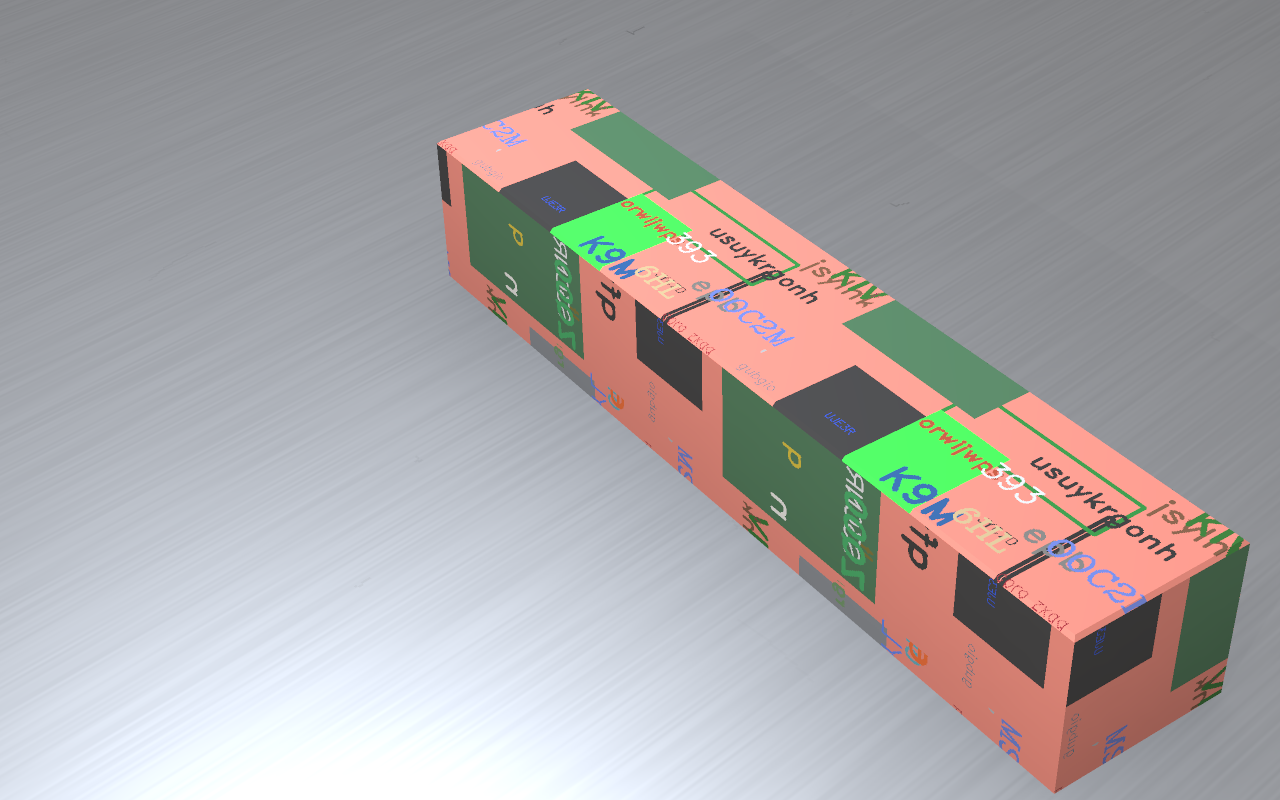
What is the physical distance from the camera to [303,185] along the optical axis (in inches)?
21.62

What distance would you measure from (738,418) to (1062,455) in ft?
0.214

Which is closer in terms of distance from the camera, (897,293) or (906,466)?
(906,466)

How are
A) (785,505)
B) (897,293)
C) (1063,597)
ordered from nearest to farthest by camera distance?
(1063,597), (785,505), (897,293)

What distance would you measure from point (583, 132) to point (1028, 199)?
0.393 feet

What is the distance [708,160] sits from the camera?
0.554 metres

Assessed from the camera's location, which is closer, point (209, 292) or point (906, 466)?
point (906, 466)

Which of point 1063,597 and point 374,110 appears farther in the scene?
point 374,110

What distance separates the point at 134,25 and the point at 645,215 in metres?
0.233

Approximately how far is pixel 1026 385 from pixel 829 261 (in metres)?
0.060

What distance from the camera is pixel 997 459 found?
0.391 m

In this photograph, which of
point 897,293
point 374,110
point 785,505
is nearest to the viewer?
point 785,505

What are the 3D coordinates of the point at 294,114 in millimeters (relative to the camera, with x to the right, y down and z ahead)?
(-94, -78, 579)

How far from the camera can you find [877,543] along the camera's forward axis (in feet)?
1.289

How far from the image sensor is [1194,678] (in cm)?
38.4

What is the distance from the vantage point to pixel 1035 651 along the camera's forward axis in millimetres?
363

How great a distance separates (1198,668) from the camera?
383 mm

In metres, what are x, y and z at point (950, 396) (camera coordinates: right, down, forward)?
(0.059, -0.001, 0.406)

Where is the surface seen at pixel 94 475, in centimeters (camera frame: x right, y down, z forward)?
(-11.7, 1.6, 45.5)

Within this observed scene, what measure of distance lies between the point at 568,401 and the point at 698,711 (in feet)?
0.329

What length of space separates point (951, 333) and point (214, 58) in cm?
24.1

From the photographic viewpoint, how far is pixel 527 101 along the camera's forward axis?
58.2 centimetres

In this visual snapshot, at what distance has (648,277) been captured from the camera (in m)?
0.442
